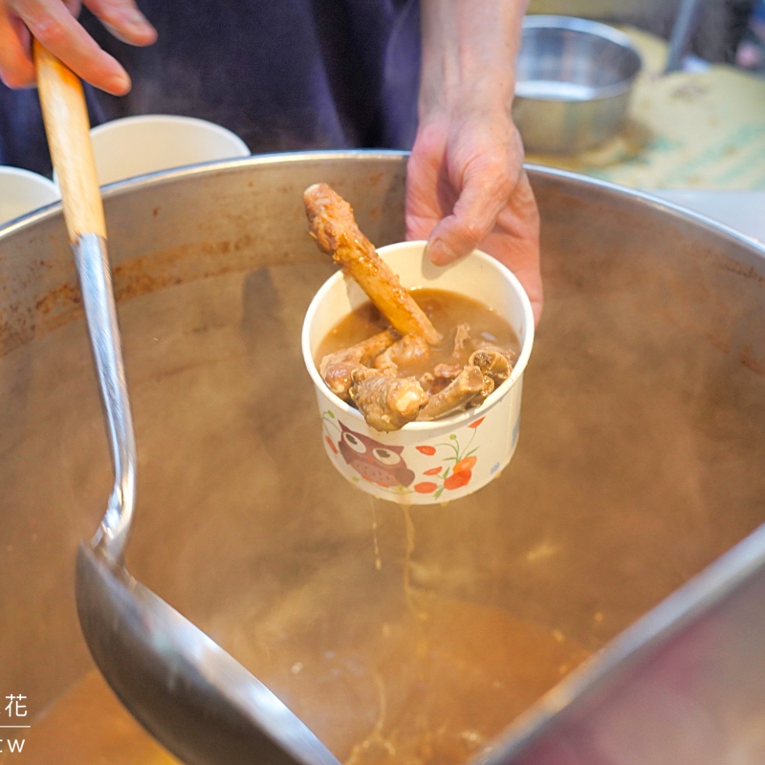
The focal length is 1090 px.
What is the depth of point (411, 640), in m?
0.691
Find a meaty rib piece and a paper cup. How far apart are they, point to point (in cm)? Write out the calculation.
Meaty rib piece: at (363, 262), depth ≈ 52.4 cm
Paper cup: at (433, 442), depth ≈ 50.4 cm
Offset in the image plane ≈ 9.2 cm
Depth offset = 52.4 - 50.4 = 2.0 cm
Straight-line distance = √(offset in the image plane² + depth offset²) = √(9.2² + 2.0²) = 9.4 cm
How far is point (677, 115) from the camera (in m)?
1.332
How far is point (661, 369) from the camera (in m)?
0.625
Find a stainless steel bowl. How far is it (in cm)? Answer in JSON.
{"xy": [572, 82], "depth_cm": 141.1}
